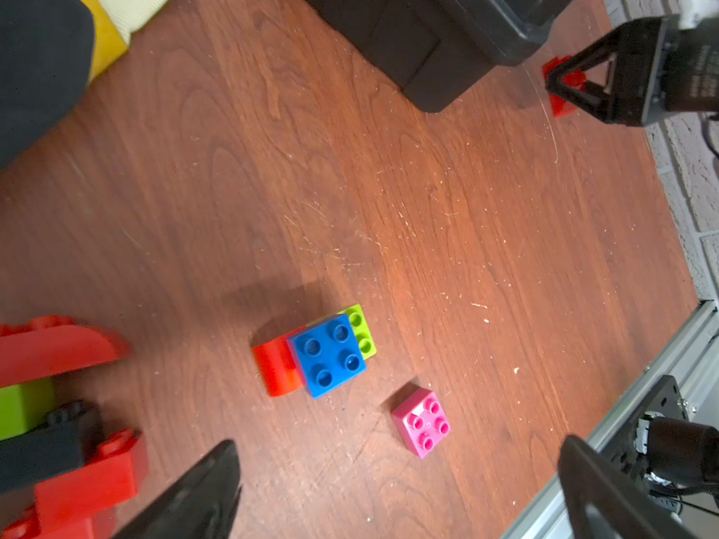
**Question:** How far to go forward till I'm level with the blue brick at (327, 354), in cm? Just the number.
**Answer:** 7.0

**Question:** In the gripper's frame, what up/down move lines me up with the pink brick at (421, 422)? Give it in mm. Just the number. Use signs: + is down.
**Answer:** 113

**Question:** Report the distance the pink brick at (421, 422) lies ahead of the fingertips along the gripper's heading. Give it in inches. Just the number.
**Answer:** 3.9

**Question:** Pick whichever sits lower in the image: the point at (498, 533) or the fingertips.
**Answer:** the point at (498, 533)

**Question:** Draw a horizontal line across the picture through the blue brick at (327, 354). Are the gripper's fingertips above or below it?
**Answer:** below

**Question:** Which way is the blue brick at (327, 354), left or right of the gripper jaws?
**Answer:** left

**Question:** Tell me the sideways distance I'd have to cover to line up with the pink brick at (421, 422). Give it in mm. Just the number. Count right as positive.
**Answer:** 14

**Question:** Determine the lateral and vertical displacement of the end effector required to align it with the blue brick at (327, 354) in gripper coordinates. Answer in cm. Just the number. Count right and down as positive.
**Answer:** [-3.9, 2.9]

